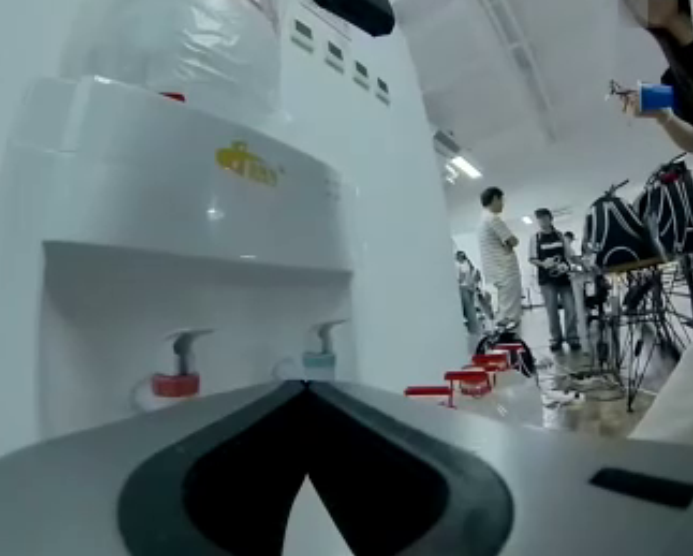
When the surface at (397,69) and the surface at (357,76) are compared by camera distance, the farther is the surface at (397,69).
The camera is separated from the surface at (569,192) by 5.239 metres.
The surface at (410,348) and the surface at (198,350) differ in depth, and the closer of them is the surface at (198,350).
In the real scene, the surface at (500,74) and the surface at (198,350) are separated by 5.182 metres, point to point.
Looking through the camera, the surface at (500,74) is about 3.818 metres away.
As the crow flies, the surface at (357,76) to the surface at (569,192) is 5.967 metres.
Relative to the camera, the surface at (397,383) sits at a depth of 0.872 metres.
